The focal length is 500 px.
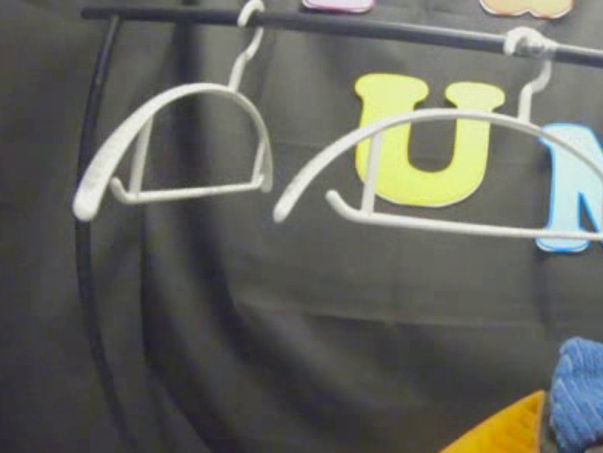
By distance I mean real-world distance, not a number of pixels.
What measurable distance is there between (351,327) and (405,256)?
0.184 m

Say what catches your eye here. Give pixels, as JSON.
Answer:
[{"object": "thin black metal rail", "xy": [480, 40]}]

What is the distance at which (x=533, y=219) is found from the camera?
81.0 cm

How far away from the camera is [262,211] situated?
1.001 metres

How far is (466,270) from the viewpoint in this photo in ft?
2.753

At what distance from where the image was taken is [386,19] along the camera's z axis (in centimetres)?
100.1

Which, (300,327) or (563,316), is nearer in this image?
(563,316)

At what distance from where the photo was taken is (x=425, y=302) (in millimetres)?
860

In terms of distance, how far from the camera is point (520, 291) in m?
0.795

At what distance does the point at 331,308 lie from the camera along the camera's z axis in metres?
0.926

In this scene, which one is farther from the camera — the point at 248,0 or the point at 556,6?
the point at 248,0

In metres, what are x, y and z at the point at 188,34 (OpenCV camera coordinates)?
(-0.313, -0.474, 1.097)

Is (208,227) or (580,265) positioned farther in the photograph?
(208,227)

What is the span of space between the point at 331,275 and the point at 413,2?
68.7 centimetres

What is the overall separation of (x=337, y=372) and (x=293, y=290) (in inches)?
7.46

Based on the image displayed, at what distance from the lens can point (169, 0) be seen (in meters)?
1.099

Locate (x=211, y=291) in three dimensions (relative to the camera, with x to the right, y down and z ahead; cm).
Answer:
(-19.9, 15.4, 102.5)

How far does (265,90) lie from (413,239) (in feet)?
1.572
